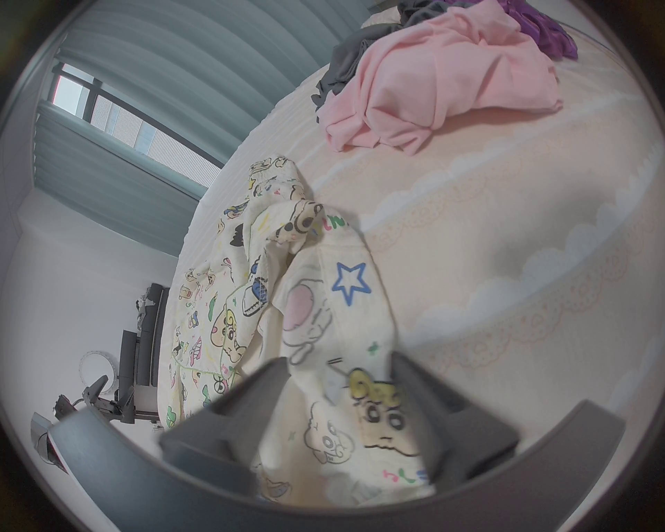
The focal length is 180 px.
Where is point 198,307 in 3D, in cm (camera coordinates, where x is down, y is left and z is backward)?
(7.7, 25.4, -29.0)

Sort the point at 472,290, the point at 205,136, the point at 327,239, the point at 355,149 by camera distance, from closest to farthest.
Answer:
the point at 472,290
the point at 327,239
the point at 355,149
the point at 205,136

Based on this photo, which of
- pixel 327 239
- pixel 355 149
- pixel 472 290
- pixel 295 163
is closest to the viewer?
pixel 472 290

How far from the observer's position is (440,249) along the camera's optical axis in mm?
84

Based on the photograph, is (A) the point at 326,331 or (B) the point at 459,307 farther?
(A) the point at 326,331

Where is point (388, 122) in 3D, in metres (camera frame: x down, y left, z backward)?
(-0.101, -0.040, -0.102)

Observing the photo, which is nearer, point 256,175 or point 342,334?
point 342,334

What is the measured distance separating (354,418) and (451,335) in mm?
64

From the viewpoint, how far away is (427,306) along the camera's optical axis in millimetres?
79

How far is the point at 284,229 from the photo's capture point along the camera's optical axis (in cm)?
12.3

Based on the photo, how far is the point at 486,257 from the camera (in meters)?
0.068

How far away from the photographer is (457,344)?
6.5cm

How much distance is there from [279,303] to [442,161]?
0.148 m

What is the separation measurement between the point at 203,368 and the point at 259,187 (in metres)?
0.253

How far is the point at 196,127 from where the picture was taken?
3.039ft

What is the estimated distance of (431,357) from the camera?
0.070 m

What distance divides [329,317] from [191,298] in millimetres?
417

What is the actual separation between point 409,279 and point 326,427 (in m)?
0.099

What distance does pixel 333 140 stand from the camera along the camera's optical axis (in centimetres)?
16.0

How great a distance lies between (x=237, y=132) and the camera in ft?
3.498

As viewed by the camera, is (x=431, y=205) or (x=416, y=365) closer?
(x=416, y=365)

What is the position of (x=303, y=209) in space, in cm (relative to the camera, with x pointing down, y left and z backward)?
(-3.9, 1.9, -11.8)

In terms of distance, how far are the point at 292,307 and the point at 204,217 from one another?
0.737 meters
